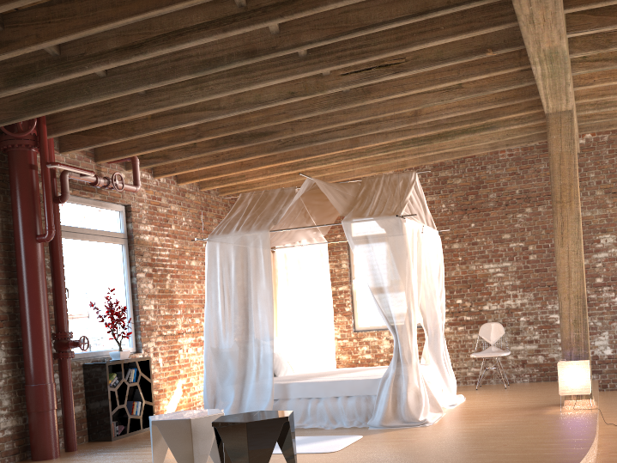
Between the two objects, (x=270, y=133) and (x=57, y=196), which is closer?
(x=57, y=196)

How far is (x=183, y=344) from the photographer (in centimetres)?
1018

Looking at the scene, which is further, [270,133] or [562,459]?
[270,133]

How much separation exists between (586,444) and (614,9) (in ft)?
11.8

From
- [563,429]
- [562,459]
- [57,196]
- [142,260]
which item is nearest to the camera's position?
[562,459]

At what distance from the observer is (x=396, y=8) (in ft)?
19.4

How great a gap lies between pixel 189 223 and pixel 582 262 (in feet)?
17.7

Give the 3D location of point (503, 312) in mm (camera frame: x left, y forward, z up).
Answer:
(-2778, 10591, -1139)

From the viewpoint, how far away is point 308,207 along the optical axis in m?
9.28

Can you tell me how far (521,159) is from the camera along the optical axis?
35.1 ft

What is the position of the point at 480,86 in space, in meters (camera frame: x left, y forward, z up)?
(-1.78, 7.98, 1.49)

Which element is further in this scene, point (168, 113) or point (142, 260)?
point (142, 260)

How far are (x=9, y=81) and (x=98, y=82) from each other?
0.72m

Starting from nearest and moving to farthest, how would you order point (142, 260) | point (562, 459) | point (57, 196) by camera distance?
point (562, 459) → point (57, 196) → point (142, 260)

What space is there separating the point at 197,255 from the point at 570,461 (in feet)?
22.3

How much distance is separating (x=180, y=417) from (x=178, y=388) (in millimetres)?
4423

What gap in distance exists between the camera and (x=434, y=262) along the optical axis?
8823 millimetres

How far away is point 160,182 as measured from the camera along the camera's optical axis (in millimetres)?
10160

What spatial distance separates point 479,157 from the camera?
10.9 m

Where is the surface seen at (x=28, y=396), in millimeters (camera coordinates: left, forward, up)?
(2632, 7210, -1559)

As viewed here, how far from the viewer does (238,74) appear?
23.0 ft

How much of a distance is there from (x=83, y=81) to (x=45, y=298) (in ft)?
6.77

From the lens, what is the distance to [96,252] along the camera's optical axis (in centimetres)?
889
